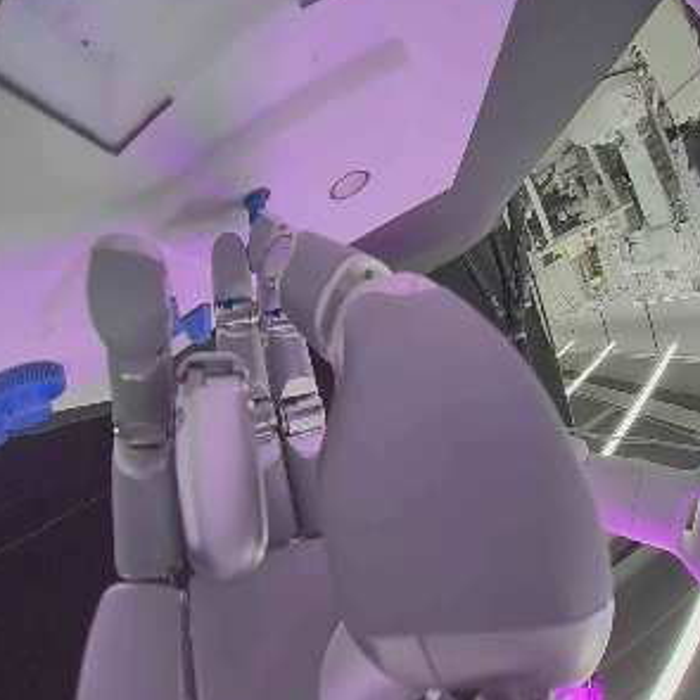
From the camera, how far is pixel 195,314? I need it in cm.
19 centimetres
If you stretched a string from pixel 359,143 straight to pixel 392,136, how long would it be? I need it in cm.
2 centimetres
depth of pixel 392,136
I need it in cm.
14 centimetres
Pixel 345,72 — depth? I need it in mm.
90 millimetres
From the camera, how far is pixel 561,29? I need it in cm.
10 centimetres
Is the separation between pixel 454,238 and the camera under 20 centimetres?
No
